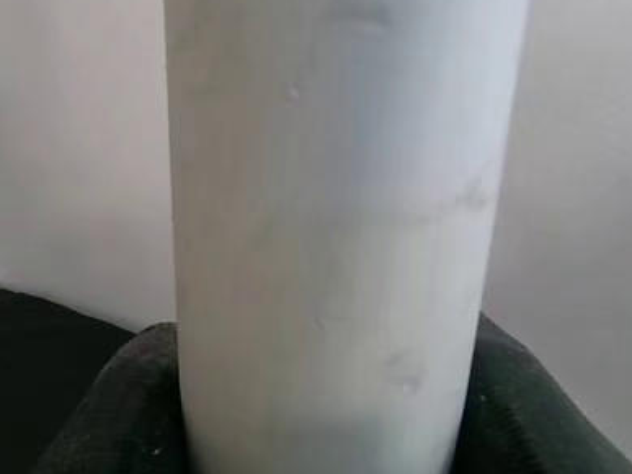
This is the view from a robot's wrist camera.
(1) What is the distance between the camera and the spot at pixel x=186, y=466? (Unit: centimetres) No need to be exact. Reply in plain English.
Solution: In camera coordinates, the spot at pixel x=186, y=466 has a depth of 7 cm.
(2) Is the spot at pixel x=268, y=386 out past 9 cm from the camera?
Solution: No
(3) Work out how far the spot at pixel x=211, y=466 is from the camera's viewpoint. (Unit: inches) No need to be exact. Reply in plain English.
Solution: The camera is separated from the spot at pixel x=211, y=466 by 3 in.
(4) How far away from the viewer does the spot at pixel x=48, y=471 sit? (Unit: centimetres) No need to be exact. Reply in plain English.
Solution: Seen from the camera, the spot at pixel x=48, y=471 lies at a depth of 6 cm.
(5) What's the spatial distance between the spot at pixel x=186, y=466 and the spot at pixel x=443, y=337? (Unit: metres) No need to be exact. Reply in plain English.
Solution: The real-world distance between the spot at pixel x=186, y=466 and the spot at pixel x=443, y=337 is approximately 0.03 m.
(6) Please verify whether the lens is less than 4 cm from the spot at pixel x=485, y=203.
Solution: No
